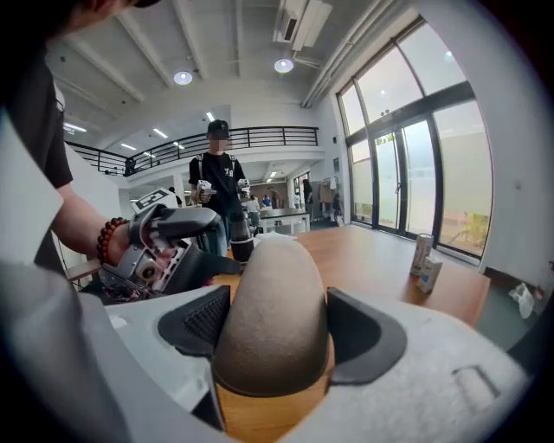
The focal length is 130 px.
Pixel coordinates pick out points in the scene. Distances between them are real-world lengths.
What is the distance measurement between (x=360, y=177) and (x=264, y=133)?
3.468 m

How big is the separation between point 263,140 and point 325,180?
2.522m

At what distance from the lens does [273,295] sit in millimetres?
77

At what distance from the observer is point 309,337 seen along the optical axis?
0.063 m

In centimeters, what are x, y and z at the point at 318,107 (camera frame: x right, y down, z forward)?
(147.0, -418.9, 379.0)

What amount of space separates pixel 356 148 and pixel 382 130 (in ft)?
3.519

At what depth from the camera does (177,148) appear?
139.47 inches

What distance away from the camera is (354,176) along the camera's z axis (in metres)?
3.585

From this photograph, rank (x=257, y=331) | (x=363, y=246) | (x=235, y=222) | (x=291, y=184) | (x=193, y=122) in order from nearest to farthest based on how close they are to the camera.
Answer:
(x=257, y=331), (x=235, y=222), (x=363, y=246), (x=193, y=122), (x=291, y=184)

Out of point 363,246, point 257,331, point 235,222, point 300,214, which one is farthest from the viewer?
point 300,214

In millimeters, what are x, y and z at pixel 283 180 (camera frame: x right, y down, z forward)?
(209, -1895, 5844)

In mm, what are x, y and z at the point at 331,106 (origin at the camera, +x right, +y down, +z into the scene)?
(1678, -3699, 3236)

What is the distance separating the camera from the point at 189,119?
3.395 meters

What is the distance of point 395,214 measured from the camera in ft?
8.005

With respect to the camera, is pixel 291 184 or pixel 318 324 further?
pixel 291 184

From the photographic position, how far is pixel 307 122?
4.167 m

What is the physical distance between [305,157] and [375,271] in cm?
465.8

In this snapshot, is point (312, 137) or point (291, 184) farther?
point (291, 184)

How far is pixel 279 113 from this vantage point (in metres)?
3.933

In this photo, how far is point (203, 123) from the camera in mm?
3595

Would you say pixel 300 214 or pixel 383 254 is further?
pixel 300 214

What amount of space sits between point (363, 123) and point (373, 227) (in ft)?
9.357

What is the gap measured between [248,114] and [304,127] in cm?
204.3
